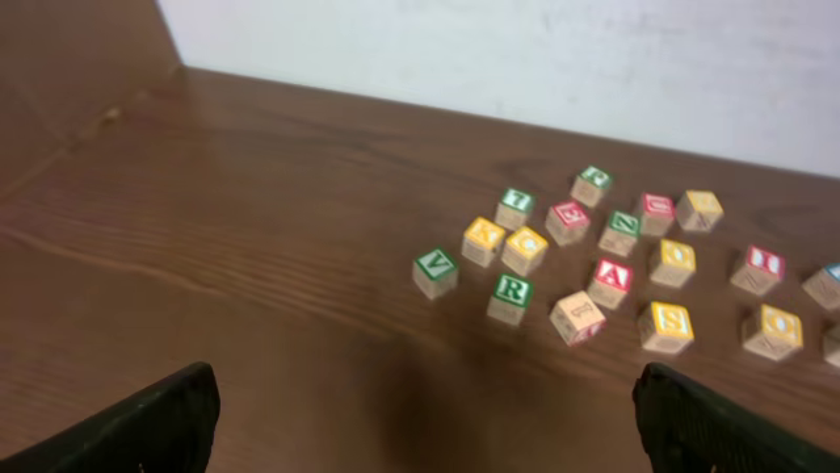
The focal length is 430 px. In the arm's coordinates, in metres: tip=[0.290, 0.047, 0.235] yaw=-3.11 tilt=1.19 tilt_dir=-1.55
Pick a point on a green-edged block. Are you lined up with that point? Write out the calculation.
Green-edged block: pixel (515, 289)
Where the gripper would land, going straight down: below the image
Gap right in the image ≈ 0.090 m
Gap up in the image ≈ 0.174 m
Image right, in the arm's axes = (cos(yaw), sin(yaw)) = (cos(-3.11), sin(-3.11)) = (-1.000, -0.032)
Image up, in the arm's axes = (-sin(yaw), cos(yaw)) = (0.032, -1.000)
Move = gap right · image right + gap up · image up = 0.090 · (-1.000, -0.032) + 0.174 · (0.032, -1.000) = (-0.084, -0.177) m
Goal = tip + move = (0.290, 0.047) + (-0.084, -0.177) = (0.206, -0.130) m
Length of the move = √((-0.084)² + (-0.177)²) = 0.196 m
Lined up (within 0.02 m)? 0.196 ≥ 0.02, so no
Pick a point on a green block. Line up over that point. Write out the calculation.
Green block: pixel (593, 175)
Where the gripper would land, going straight down: below the image
Gap right in the image ≈ 0.196 m
Gap up in the image ≈ 0.326 m
Image right, in the arm's axes = (cos(yaw), sin(yaw)) = (cos(-3.11), sin(-3.11)) = (-1.000, -0.032)
Image up, in the arm's axes = (-sin(yaw), cos(yaw)) = (0.032, -1.000)
Move = gap right · image right + gap up · image up = 0.196 · (-1.000, -0.032) + 0.326 · (0.032, -1.000) = (-0.186, -0.332) m
Goal = tip + move = (0.290, 0.047) + (-0.186, -0.332) = (0.104, -0.285) m
Length of the move = √((-0.186)² + (-0.332)²) = 0.381 m
Lined up before the move (within 0.02 m)? 0.381 ≥ 0.02, so no
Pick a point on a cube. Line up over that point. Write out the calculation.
Cube: pixel (771, 329)
Where the gripper would land, going straight down: below the image
Gap right in the image ≈ 0.300 m
Gap up in the image ≈ 0.141 m
Image right, in the arm's axes = (cos(yaw), sin(yaw)) = (cos(-3.11), sin(-3.11)) = (-1.000, -0.032)
Image up, in the arm's axes = (-sin(yaw), cos(yaw)) = (0.032, -1.000)
Move = gap right · image right + gap up · image up = 0.300 · (-1.000, -0.032) + 0.141 · (0.032, -1.000) = (-0.295, -0.151) m
Goal = tip + move = (0.290, 0.047) + (-0.295, -0.151) = (-0.005, -0.104) m
Length of the move = √((-0.295)² + (-0.151)²) = 0.331 m
Lined up before the move (within 0.02 m)? 0.331 ≥ 0.02, so no
